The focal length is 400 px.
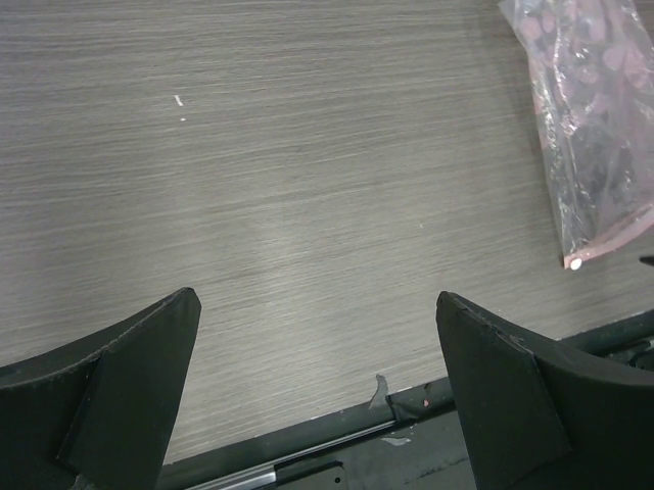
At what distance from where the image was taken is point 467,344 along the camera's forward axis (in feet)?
0.386

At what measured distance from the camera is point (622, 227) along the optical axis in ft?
1.706

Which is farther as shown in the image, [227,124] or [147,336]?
[227,124]

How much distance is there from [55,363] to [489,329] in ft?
0.332

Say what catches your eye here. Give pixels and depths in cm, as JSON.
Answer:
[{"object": "bag", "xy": [598, 123], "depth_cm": 50.9}]

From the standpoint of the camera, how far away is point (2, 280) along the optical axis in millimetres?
336

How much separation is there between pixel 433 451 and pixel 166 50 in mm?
498

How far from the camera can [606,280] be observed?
517 mm

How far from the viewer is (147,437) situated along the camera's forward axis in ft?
0.340

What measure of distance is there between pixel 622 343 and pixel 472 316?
0.561 m

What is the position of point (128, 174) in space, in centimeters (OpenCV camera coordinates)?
(-18.1, -6.6, 36.1)

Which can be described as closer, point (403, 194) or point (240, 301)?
point (240, 301)

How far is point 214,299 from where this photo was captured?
1.256ft

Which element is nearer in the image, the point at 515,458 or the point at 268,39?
the point at 515,458

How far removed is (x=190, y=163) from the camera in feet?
1.231

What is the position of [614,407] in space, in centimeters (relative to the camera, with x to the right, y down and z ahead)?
(4.3, 2.4, 5.9)

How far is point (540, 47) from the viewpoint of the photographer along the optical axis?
0.483m

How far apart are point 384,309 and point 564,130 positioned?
322mm
